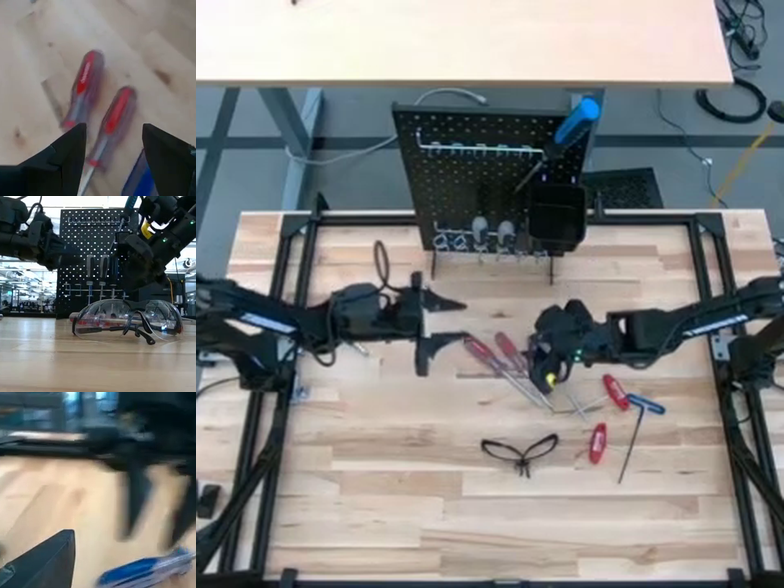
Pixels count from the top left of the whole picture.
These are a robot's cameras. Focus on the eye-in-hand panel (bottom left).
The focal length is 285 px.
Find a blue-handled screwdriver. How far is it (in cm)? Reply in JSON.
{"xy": [148, 573], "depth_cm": 29.1}
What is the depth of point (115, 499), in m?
0.467
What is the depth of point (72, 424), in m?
2.452
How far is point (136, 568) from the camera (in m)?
0.290
